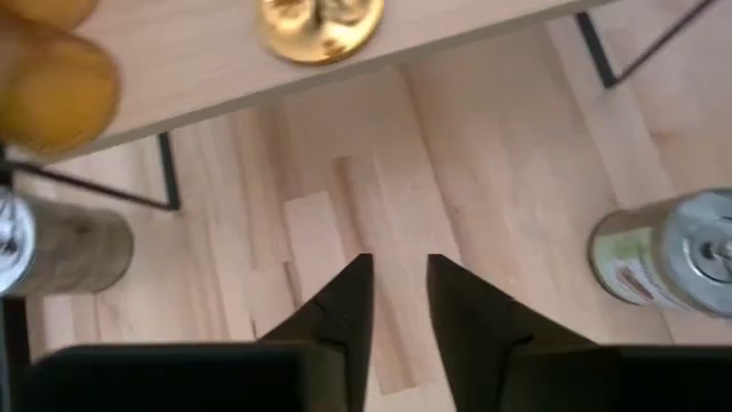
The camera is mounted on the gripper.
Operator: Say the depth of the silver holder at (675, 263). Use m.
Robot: Maybe 0.216 m.
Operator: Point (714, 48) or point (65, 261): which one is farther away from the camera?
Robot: Looks like point (714, 48).
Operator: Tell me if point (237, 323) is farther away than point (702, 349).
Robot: Yes
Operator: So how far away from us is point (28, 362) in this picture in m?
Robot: That's 0.322 m.
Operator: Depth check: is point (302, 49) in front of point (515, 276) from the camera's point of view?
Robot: Yes
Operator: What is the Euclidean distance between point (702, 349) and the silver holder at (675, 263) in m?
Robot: My estimate is 0.235 m.
